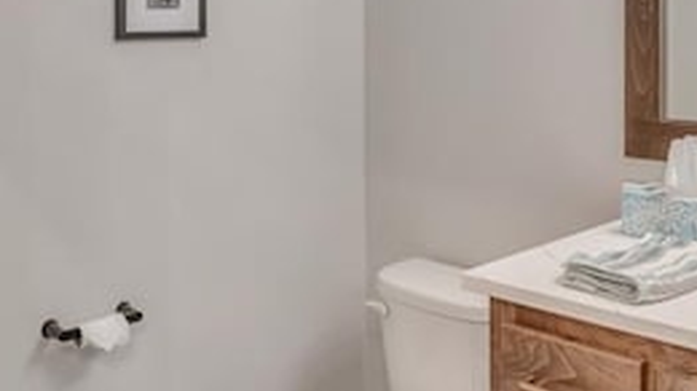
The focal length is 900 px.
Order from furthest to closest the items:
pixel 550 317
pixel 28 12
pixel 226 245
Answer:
pixel 226 245, pixel 28 12, pixel 550 317

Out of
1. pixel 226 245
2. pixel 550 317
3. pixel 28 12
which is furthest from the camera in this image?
pixel 226 245

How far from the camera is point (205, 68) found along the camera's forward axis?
2178 millimetres

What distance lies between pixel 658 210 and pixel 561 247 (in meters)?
0.20

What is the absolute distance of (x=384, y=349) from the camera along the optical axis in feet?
7.62

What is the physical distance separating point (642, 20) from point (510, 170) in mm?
506

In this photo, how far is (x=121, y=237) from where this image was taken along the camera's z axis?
210cm

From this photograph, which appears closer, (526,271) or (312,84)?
(526,271)

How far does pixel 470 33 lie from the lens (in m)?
2.18

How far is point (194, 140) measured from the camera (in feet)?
7.16

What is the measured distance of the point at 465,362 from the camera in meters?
2.04

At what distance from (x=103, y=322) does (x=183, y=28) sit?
67 cm

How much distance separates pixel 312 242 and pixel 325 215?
8 cm

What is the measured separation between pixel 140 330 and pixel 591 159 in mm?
1094

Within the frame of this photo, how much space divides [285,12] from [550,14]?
698 mm

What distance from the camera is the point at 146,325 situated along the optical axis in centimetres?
217

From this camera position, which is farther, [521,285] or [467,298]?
[467,298]

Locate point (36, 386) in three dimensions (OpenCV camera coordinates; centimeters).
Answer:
(-64, 39, 203)

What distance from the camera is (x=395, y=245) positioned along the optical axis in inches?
97.2

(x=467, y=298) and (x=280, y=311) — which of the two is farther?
(x=280, y=311)

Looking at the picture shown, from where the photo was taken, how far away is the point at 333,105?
244 cm

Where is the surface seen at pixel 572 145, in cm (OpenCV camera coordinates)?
(51, -11, 199)

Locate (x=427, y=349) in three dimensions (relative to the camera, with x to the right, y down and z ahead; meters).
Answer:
(0.19, 0.35, 2.10)
